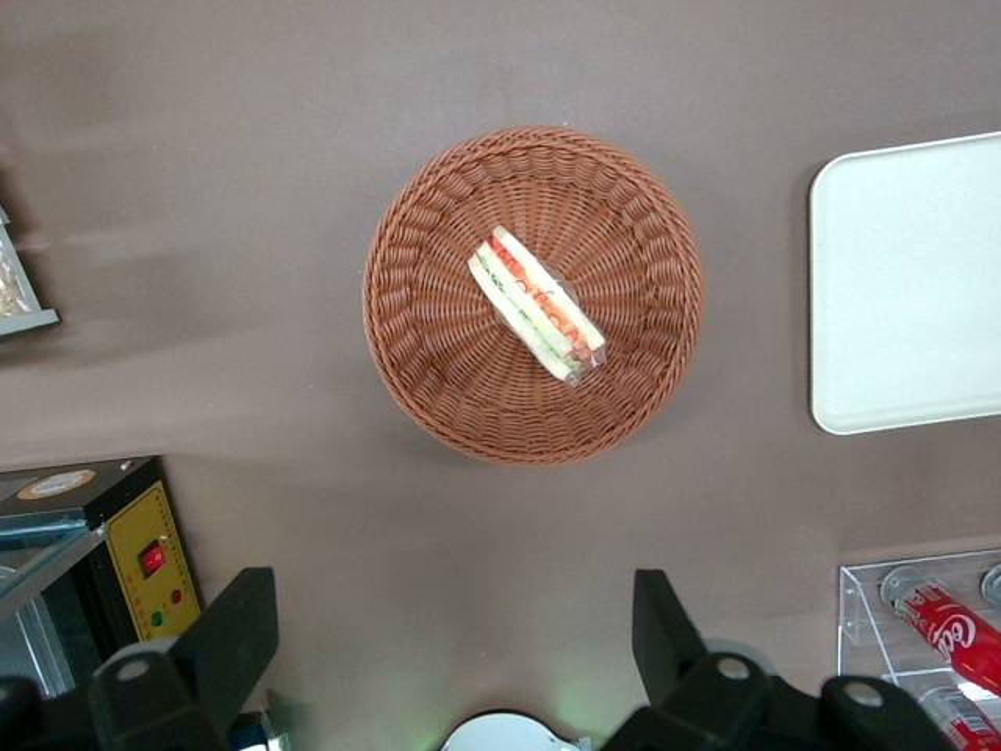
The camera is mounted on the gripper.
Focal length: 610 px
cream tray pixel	x=923, y=283
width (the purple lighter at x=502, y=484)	Purple lighter not visible.
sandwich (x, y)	x=537, y=305
